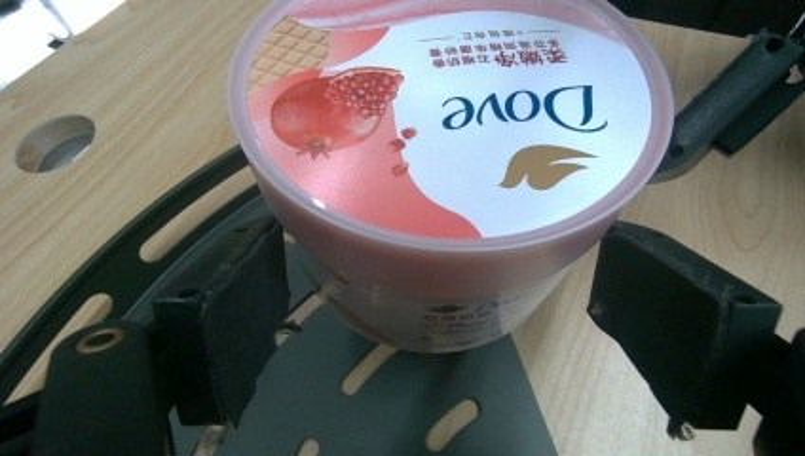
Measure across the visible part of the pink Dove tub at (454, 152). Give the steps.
Real size ~ 6.8 cm
Edges: (255, 176), (650, 176)
Size in the image = 650 - 255 = 395 px
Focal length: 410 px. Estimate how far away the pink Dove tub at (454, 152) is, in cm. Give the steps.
Depth = focal length * real size / size in the image = 410 * 6.8 / 395 = 7.1 cm
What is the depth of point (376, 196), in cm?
6.7
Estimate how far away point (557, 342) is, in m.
0.18
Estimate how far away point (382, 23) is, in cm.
8.9
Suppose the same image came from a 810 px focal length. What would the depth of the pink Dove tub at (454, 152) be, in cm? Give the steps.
Depth = focal length * real size / size in the image = 810 * 6.8 / 395 = 13.9 cm
